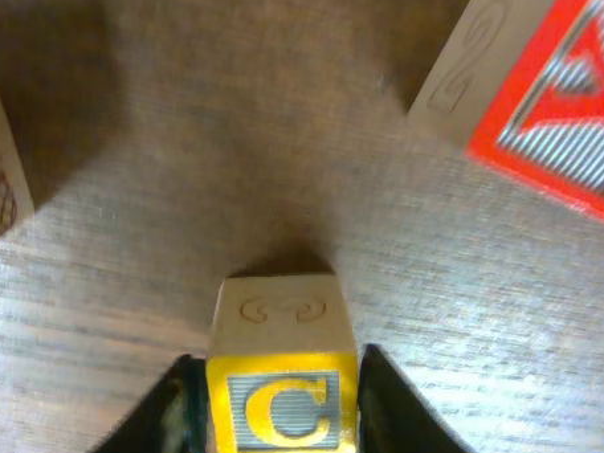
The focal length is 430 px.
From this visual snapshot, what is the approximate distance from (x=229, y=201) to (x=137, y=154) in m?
0.024

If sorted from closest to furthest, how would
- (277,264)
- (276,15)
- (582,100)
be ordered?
1. (582,100)
2. (276,15)
3. (277,264)

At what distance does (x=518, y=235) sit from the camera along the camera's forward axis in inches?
4.25

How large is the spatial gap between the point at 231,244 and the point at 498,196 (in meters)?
0.064

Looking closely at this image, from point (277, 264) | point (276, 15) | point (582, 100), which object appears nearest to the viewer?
point (582, 100)

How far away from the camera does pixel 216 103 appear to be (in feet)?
0.302

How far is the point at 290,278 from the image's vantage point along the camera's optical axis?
10.7cm

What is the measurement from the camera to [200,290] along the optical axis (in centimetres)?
11.0

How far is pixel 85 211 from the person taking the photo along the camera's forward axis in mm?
100

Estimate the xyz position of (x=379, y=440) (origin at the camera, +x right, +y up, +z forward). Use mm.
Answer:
(13, -38, 77)

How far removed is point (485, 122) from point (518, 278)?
62 mm

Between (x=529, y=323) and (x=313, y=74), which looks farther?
(x=529, y=323)

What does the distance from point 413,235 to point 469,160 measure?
21mm

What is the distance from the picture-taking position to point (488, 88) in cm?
6.7

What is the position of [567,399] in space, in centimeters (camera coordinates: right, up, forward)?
(7.7, -5.0, 13.0)

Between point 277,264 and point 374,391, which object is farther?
point 277,264

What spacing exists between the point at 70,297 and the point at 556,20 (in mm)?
117

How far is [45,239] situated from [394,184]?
0.086m

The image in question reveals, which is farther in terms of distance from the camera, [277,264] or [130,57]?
[277,264]

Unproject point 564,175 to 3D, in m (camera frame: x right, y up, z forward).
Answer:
(0.041, 0.008, 0.070)

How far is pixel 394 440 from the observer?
6.9cm

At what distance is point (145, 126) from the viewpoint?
9.3 cm

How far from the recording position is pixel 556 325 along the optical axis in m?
0.119
